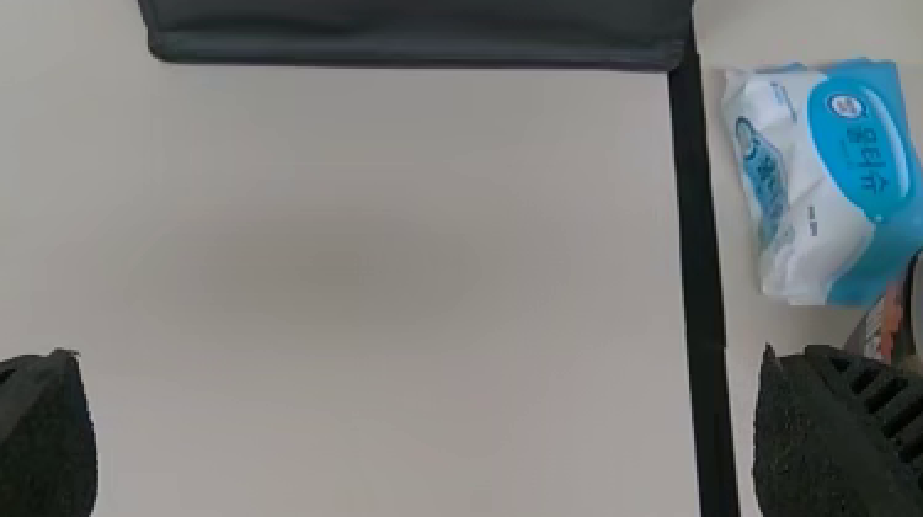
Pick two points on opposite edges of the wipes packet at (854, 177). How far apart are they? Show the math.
Physical size ≈ 8.4 cm
Edge pixels: (746, 202), (918, 163)
Size in pixels = √((918 - 746)² + (202 - 163)²) = 176 px
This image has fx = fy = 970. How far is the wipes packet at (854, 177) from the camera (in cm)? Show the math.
Distance = focal length · physical size / size in pixels = 970 · 8.4 / 176 = 46.3 cm
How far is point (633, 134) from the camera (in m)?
0.52
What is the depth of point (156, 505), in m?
0.43
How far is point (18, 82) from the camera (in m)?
0.53
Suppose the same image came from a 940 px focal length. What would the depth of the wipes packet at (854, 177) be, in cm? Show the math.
Distance = focal length · physical size / size in pixels = 940 · 8.4 / 176 = 44.9 cm
